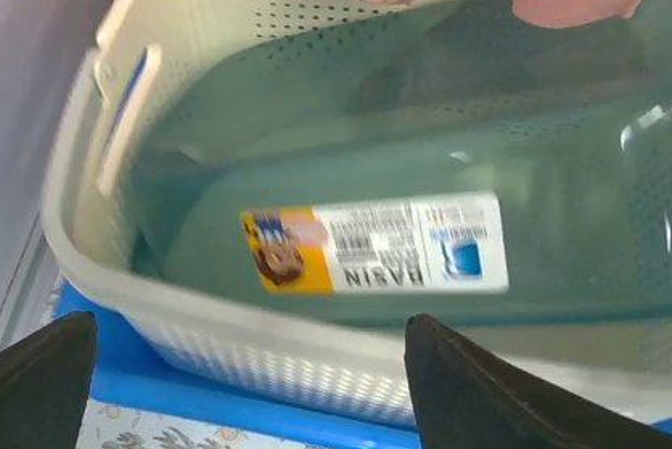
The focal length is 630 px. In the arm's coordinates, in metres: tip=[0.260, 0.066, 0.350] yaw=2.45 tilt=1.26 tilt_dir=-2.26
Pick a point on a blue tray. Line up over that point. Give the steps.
Blue tray: at (135, 378)
Spot straight below the gripper: (250, 422)
Offset right in the picture ≈ -0.066 m
Offset up in the picture ≈ 0.025 m
Picture right, in the arm's axes = (cos(yaw), sin(yaw)) = (cos(2.45), sin(2.45)) = (-0.770, 0.638)
Picture up, in the arm's axes = (-sin(yaw), cos(yaw)) = (-0.638, -0.770)
Move = offset right × picture right + offset up × picture up = -0.066 × (-0.770, 0.638) + 0.025 × (-0.638, -0.770) = (0.035, -0.061) m
New position = tip + move = (0.260, 0.066) + (0.035, -0.061) = (0.295, 0.005) m
Length of the move = √(0.035² + (-0.061)²) = 0.070 m
Lined up before the move (within 0.02 m)? 0.070 ≥ 0.02, so no
